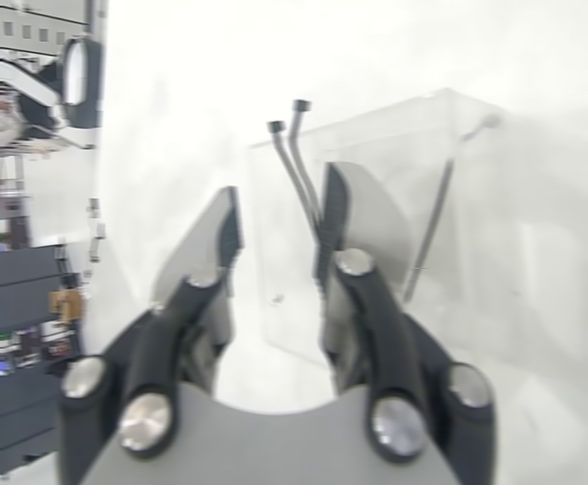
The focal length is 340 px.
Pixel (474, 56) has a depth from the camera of 0.11 m.
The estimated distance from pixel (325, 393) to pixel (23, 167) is 6.78 m.
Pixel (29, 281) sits 4.15 m from the camera.
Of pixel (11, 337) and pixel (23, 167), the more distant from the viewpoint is pixel (23, 167).
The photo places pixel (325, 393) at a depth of 0.20 m.
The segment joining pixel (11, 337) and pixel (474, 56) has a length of 5.48 m.
